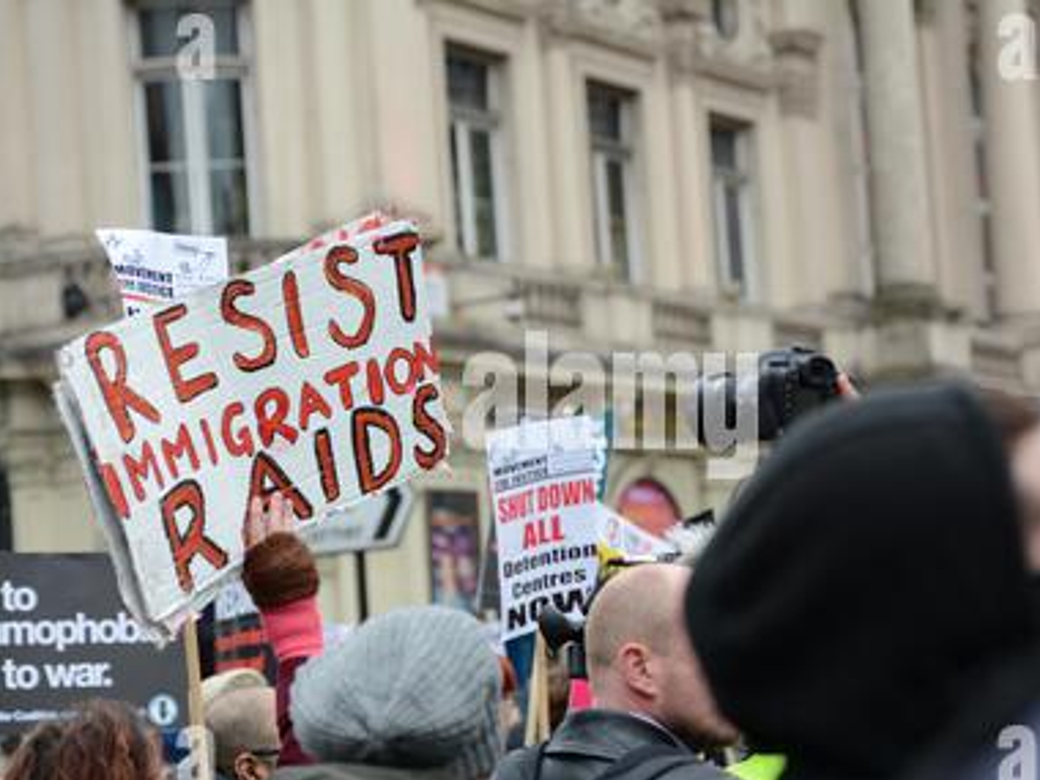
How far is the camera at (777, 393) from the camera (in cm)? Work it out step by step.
Opposite edges: (696, 429), (837, 367)
True span ≈ 26.1 cm
Apparent span = sqrt((837 - 696)^2 + (429 - 367)^2) = 154 px
Focal length ≈ 2690 px
Depth = focal length * true span / apparent span = 2690 * 26.1 / 154 = 455.9 cm
